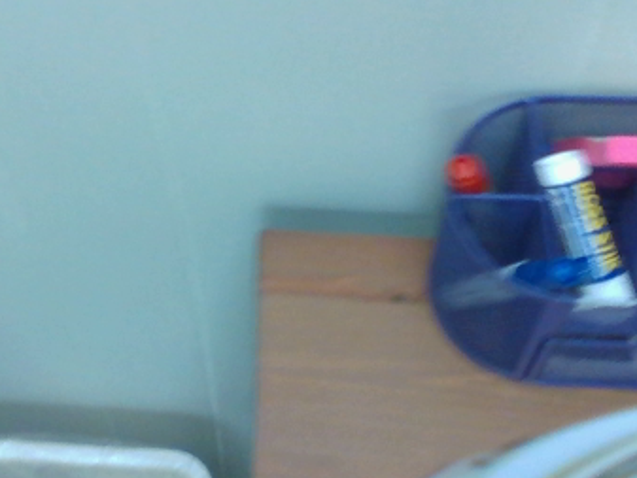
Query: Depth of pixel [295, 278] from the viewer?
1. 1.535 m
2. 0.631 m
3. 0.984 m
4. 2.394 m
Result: 2.
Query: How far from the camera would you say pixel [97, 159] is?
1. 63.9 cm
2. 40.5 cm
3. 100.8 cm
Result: 1.
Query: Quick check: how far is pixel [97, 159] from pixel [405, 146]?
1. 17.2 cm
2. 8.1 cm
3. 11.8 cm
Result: 1.
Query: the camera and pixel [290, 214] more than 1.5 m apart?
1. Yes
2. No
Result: 2.
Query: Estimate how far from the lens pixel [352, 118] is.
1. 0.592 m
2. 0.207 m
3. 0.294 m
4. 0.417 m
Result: 1.
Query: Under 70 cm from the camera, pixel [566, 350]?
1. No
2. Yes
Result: 2.
